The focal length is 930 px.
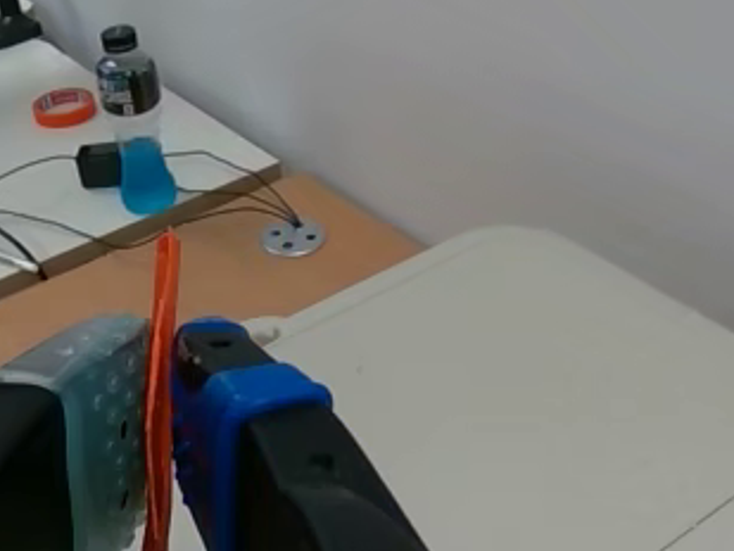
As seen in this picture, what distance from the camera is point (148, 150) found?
1114 mm

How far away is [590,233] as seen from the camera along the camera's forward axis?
85.8 centimetres

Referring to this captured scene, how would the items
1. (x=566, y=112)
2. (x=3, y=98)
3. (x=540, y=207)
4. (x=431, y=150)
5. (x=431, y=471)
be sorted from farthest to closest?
(x=3, y=98) > (x=431, y=150) > (x=540, y=207) > (x=566, y=112) > (x=431, y=471)

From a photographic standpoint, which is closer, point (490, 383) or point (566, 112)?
point (490, 383)

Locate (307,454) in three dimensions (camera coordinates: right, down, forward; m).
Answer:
(-0.006, 0.018, 0.092)

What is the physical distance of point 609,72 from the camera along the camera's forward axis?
0.771m

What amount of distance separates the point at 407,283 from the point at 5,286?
582 millimetres

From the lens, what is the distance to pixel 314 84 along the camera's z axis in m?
1.108

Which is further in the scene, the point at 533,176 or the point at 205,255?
the point at 205,255

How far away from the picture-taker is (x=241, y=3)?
1.169 meters

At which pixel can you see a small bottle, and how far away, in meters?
[119, 77], 1.027 meters

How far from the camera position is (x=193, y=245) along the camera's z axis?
109.0cm

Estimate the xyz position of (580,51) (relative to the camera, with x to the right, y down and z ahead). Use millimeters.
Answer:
(170, -180, 785)

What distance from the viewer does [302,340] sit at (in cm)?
60.9

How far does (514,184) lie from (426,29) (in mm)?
170

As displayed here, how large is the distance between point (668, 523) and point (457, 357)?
0.162 meters

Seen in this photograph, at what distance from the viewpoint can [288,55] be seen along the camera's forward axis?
3.713 feet

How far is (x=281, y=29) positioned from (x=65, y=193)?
0.346 meters
